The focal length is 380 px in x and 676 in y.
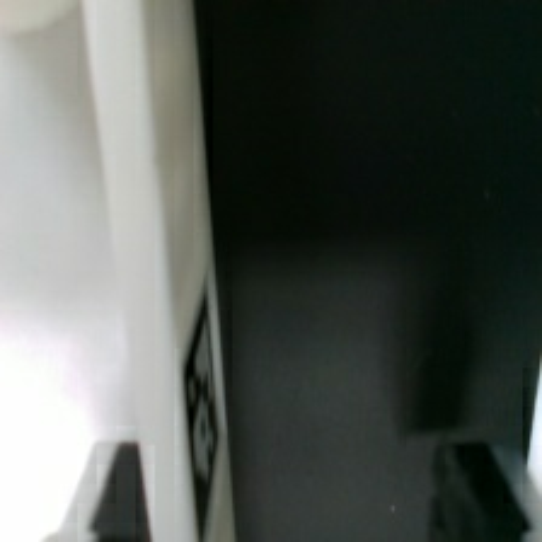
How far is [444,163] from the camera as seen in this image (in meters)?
0.080

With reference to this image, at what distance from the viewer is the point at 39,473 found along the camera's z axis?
0.091 m

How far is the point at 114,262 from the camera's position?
0.080 m

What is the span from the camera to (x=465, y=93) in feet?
0.253

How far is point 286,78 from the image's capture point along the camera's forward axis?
76mm

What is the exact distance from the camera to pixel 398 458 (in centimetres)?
9.4

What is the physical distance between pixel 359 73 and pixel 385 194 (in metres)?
0.015

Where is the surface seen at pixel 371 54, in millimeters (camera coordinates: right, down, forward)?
(19, -23, 75)

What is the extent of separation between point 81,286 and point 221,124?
36 millimetres

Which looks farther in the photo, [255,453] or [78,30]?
[255,453]

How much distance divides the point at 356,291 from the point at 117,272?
2.03 inches

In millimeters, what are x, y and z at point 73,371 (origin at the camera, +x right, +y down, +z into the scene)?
(-45, 13, 86)

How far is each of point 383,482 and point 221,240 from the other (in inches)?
2.07

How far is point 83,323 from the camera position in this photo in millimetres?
83

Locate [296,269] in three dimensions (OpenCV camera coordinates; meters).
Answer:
(0.005, 0.000, 0.084)

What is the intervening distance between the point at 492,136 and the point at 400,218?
0.067ft

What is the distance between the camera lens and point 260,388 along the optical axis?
0.294 ft

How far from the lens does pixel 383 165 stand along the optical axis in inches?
3.13

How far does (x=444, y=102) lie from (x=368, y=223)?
0.020 metres
